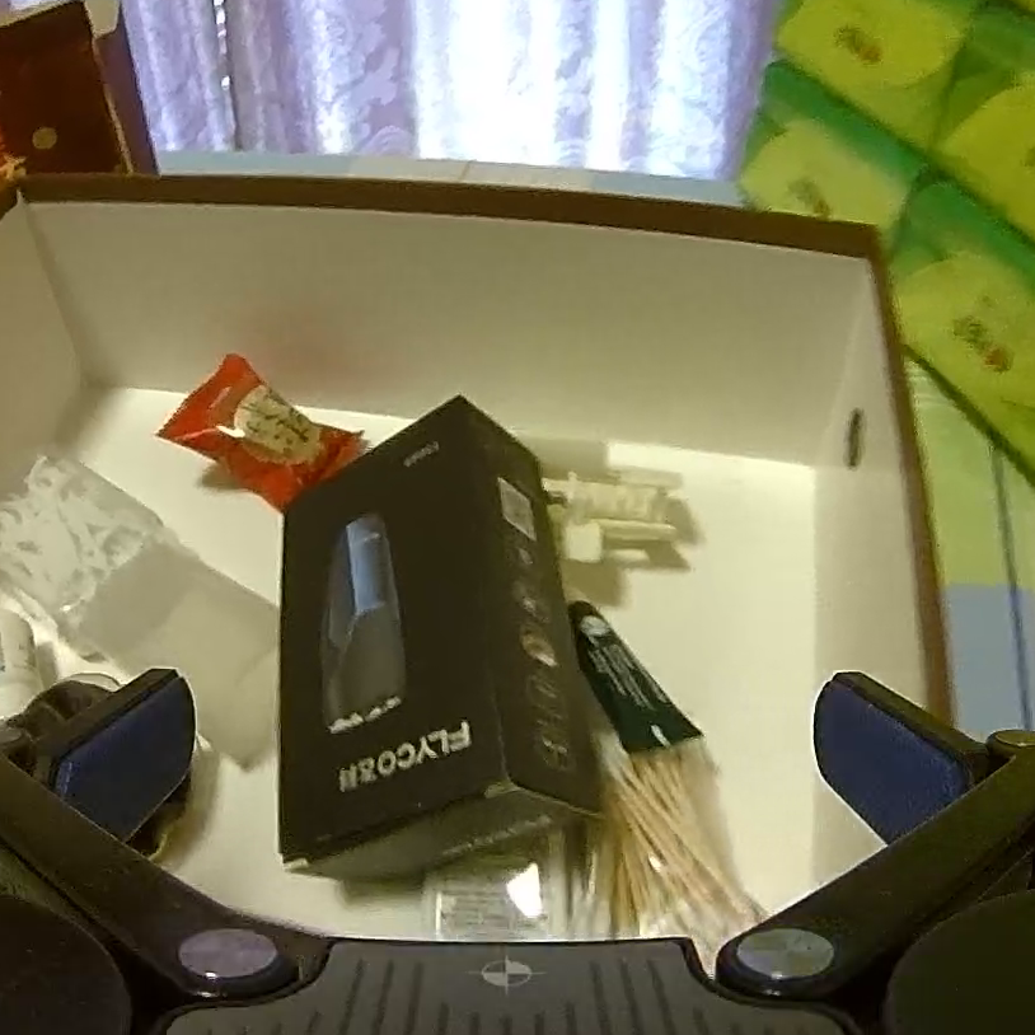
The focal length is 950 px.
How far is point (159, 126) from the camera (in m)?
1.465
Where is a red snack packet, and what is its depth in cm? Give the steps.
Position in the image: (235, 417)
Edge pixels: (235, 478), (285, 401)
Size in pixels = √((285 - 235)² + (478 - 401)²) = 92 px
Real size ≈ 3.6 cm
Distance from the camera = focal length × real size / size in pixels = 950 × 3.6 / 92 = 37.2 cm
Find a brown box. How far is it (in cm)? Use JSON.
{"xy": [37, 90], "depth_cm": 37.7}
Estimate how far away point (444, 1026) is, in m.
0.050
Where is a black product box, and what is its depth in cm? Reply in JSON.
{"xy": [432, 687], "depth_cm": 23.7}
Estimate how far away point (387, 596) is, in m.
0.264
